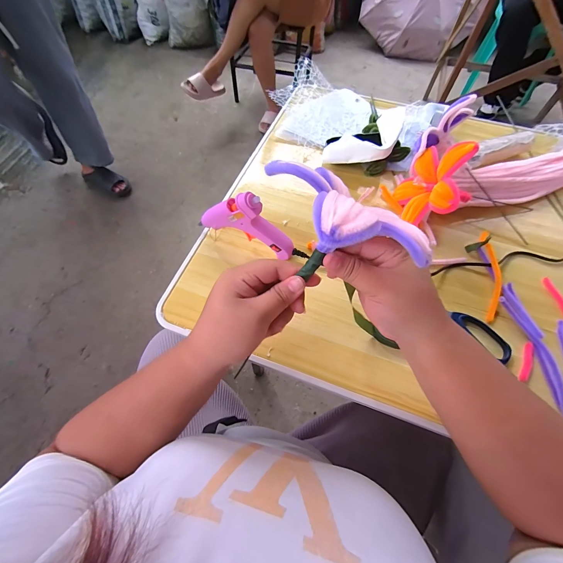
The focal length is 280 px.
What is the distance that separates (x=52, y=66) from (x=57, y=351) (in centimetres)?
99.8

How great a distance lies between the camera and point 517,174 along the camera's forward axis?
1.420 ft

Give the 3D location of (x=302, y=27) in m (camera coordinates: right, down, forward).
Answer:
(0.101, -1.245, 1.395)

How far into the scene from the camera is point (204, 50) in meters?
2.089

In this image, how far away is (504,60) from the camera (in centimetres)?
148.5

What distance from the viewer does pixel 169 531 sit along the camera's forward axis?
7.07 inches

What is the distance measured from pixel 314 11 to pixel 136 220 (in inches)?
53.15

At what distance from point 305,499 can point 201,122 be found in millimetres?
1888

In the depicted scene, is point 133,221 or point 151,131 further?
point 151,131

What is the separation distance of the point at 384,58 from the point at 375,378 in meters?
2.474

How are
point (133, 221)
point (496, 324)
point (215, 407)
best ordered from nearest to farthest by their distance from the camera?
point (496, 324), point (215, 407), point (133, 221)

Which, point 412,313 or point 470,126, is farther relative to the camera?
point 470,126

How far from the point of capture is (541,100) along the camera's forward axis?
5.628 feet

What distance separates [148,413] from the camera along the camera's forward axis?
0.894 feet

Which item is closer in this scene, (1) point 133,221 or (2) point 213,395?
(2) point 213,395

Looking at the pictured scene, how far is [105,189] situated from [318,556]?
5.393 feet

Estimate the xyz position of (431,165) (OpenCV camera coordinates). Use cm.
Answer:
(20.5, -15.9, 38.9)

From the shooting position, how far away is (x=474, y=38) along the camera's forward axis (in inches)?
43.62

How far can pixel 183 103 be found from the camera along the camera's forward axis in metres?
1.746

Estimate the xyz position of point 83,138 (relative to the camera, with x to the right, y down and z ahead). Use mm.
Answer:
(-874, -630, 1254)

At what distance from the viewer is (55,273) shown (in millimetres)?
1216

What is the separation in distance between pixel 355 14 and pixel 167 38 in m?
1.379

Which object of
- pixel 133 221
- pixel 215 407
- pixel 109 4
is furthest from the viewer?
pixel 109 4
